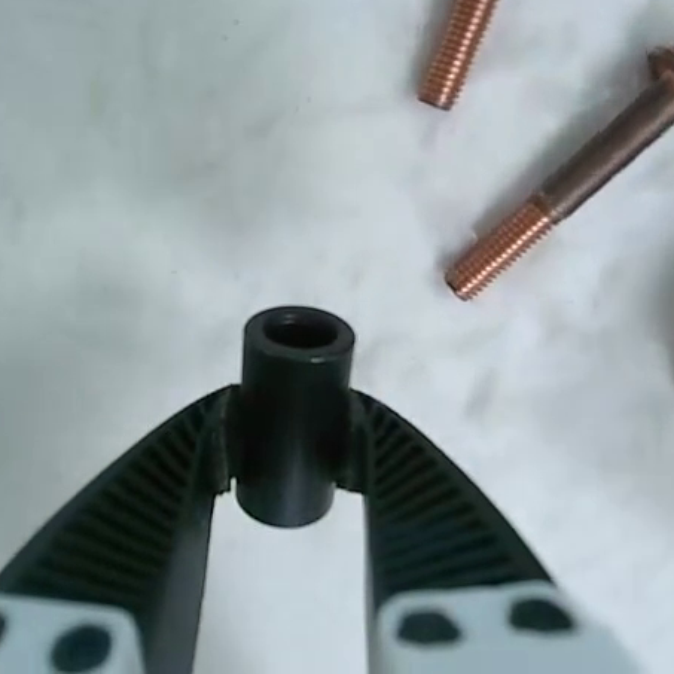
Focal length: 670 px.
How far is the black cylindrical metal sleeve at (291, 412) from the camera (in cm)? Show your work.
Physical size ≈ 4.2 cm
Edge pixels: (283, 526), (299, 306)
Apparent size = sqrt((299 - 283)^2 + (526 - 306)^2) = 221 px
Distance from the camera = focal length * physical size / apparent size = 670 * 4.2 / 221 = 12.7 cm
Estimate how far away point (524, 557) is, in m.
0.09
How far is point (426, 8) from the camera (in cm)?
15.2
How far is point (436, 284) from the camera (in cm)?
17.2
